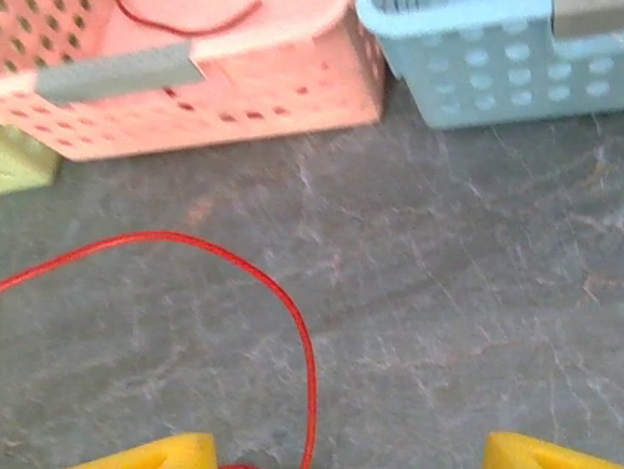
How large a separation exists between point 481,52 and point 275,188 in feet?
0.412

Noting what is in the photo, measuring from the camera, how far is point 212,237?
0.298m

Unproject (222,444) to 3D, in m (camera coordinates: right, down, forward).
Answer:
(-0.039, 0.092, 0.253)

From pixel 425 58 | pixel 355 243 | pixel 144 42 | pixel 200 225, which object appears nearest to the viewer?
pixel 425 58

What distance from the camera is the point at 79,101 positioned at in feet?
0.854

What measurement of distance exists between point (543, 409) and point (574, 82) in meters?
0.126

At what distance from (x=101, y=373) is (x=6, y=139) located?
13.9 cm

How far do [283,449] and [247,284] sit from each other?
7.8cm

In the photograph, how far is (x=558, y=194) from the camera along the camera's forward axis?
23.8 centimetres

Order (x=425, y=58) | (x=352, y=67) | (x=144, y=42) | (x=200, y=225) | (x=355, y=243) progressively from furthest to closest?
(x=144, y=42), (x=200, y=225), (x=355, y=243), (x=352, y=67), (x=425, y=58)

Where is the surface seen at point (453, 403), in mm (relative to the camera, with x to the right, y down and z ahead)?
(55, 66, 222)

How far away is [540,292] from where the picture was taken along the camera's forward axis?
22.6cm

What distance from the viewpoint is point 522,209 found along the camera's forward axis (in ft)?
0.792

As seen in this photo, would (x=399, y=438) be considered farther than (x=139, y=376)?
No

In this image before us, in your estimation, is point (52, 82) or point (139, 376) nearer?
point (52, 82)

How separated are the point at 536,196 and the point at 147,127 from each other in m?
0.194

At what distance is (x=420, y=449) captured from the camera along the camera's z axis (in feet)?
0.725

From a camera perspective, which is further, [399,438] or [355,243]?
[355,243]

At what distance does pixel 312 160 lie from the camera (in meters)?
0.293

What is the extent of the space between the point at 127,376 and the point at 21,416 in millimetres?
65

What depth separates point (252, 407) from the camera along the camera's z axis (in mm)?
255

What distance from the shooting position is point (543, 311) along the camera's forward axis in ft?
0.729

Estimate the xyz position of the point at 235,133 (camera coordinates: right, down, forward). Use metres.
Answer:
(-0.039, -0.052, 0.304)
